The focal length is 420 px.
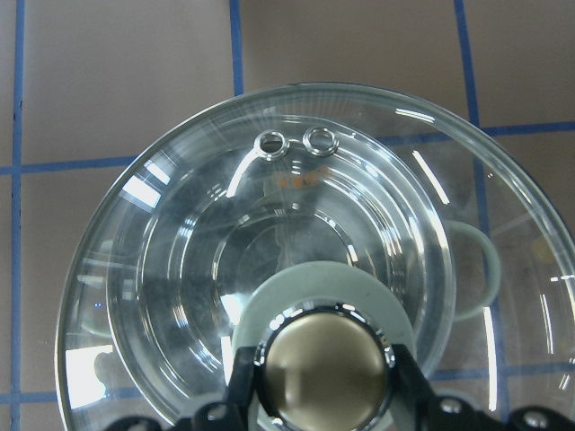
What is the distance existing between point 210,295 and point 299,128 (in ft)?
0.322

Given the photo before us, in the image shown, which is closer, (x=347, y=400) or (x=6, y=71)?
(x=347, y=400)

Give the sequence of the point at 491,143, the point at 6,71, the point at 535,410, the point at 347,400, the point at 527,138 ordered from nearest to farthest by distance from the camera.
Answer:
the point at 535,410 < the point at 347,400 < the point at 491,143 < the point at 527,138 < the point at 6,71

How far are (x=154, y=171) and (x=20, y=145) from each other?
0.324m

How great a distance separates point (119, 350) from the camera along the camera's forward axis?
0.204m

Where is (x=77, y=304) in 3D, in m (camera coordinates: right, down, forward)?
(-0.103, 0.044, 0.198)

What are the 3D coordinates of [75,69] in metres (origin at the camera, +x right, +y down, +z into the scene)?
(-0.235, -0.155, 0.447)

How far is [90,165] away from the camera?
433 mm

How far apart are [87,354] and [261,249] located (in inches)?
3.84

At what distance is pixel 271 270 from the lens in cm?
21.7

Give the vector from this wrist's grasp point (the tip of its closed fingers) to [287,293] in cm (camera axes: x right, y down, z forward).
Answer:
(-1.3, -2.9, 0.2)

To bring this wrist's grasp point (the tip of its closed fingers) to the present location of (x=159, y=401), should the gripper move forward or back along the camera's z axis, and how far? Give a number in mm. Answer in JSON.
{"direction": "forward", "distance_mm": 44}

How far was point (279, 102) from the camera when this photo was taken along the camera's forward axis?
209 millimetres

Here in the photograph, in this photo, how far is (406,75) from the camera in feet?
1.397

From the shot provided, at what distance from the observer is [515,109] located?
0.416m

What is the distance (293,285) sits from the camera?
0.163 metres

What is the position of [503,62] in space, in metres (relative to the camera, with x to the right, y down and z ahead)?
(0.215, -0.154, 0.422)

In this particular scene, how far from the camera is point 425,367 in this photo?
0.212m

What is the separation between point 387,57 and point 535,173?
0.187 meters

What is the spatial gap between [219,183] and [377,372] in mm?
125

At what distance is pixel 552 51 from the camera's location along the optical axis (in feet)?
1.381

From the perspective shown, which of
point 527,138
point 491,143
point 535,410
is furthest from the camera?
point 527,138

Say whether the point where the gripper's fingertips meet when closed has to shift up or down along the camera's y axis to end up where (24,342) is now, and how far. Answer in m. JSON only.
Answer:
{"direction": "down", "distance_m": 0.070}

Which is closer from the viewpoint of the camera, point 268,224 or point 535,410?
point 535,410

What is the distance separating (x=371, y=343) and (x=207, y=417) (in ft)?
0.186

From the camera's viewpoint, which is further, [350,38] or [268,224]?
[350,38]

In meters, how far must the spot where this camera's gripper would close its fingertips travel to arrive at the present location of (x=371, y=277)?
0.040
